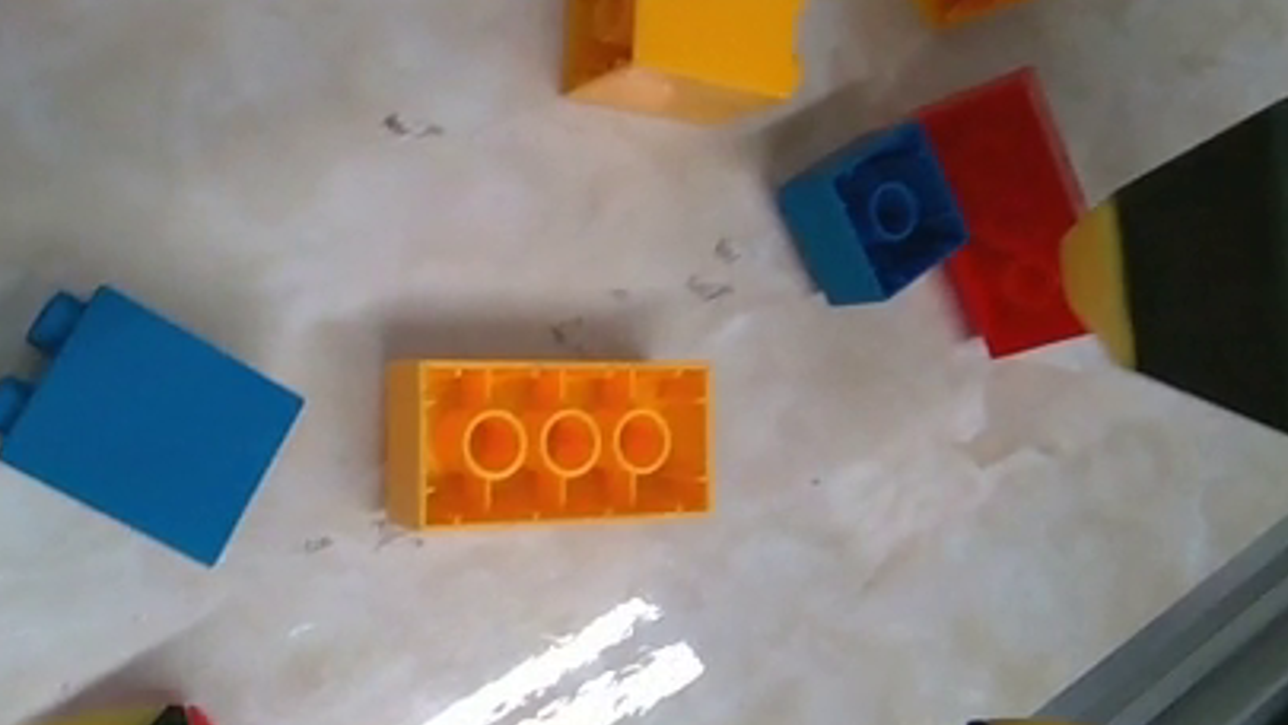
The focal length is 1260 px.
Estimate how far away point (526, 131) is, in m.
0.268
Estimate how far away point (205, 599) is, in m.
0.233
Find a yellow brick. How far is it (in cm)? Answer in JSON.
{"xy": [685, 7], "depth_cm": 25.1}
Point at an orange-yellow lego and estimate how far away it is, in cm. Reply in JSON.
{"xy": [500, 443], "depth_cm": 24.1}
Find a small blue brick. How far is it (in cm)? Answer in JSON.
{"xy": [147, 421], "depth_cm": 20.0}
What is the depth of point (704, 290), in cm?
28.6
